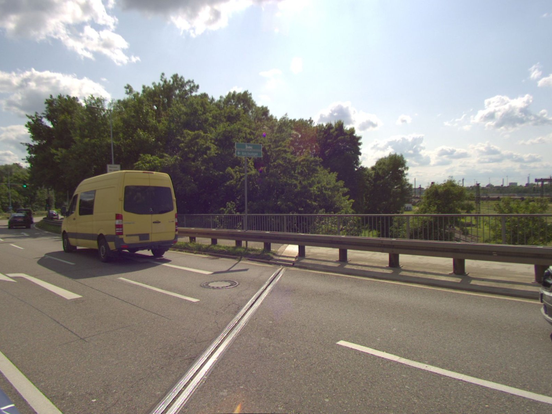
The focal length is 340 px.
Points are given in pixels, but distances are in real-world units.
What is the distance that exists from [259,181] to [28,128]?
31.3 metres

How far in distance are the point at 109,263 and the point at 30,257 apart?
4396 mm

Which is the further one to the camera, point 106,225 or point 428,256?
point 106,225

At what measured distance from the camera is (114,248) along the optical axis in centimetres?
934

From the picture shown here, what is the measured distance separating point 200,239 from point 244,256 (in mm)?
2679

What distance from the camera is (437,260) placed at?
874 centimetres

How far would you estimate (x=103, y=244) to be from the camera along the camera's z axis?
970cm

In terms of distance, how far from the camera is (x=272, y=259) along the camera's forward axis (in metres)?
9.83

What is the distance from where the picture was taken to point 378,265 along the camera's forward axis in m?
8.49

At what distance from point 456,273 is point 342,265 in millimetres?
2458

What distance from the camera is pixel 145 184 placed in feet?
30.0

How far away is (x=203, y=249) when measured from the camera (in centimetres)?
1213

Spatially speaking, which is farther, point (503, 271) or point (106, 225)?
point (106, 225)

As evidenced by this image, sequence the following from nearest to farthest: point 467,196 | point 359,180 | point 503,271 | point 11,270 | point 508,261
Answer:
point 508,261 < point 503,271 < point 11,270 < point 467,196 < point 359,180

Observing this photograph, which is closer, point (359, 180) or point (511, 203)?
point (511, 203)

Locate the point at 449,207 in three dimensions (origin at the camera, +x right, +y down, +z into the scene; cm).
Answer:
(1734, 7, 3586)

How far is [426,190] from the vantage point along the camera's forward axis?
128 feet

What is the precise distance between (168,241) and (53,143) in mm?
34932

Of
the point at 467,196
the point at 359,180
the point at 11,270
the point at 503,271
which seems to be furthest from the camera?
the point at 359,180

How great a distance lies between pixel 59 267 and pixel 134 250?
8.57 ft

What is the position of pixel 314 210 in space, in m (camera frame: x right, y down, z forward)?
(2.48, 0.21, 22.60)

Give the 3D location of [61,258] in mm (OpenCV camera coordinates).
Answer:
(-7312, 1733, 11295)

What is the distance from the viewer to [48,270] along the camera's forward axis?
29.0 ft
